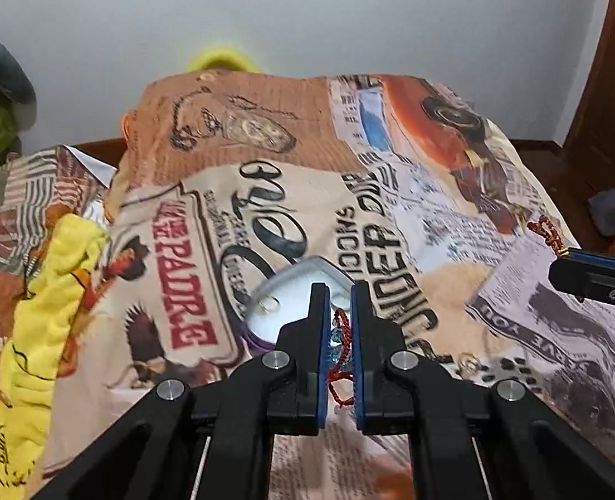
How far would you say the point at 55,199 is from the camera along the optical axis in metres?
0.677

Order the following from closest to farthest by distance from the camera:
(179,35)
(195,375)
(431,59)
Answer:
(195,375)
(179,35)
(431,59)

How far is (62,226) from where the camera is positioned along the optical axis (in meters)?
0.450

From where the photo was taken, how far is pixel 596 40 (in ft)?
3.816

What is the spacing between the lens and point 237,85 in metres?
0.644

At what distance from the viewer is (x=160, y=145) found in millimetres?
482

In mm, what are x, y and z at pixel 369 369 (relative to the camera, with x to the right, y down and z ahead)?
(15, 30, 80)

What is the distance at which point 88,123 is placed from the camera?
1214 millimetres

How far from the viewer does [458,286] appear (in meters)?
0.292

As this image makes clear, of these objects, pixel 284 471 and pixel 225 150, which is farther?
pixel 225 150

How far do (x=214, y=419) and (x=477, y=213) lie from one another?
17.94 inches

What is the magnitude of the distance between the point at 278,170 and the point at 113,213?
0.957ft

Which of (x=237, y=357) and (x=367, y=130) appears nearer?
(x=237, y=357)

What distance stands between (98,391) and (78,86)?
141.0 cm

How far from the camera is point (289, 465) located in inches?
7.41

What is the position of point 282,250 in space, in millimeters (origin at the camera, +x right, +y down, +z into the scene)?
(-24, 0, 334)

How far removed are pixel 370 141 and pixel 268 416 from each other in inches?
24.84

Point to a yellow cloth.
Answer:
(35, 350)
